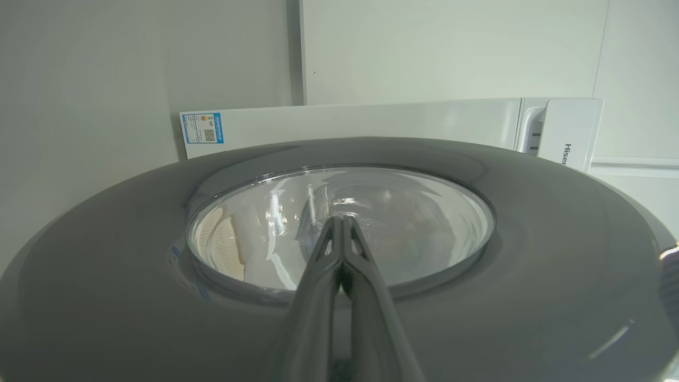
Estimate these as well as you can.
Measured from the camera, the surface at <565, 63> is 27.4 inches away.
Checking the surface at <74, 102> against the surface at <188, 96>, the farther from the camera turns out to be the surface at <188, 96>.
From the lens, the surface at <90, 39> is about 16.8 inches away.
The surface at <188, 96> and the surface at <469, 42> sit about 30.8 inches from each other.
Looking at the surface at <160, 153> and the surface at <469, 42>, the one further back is the surface at <469, 42>.
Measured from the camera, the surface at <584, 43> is 26.6 inches away.
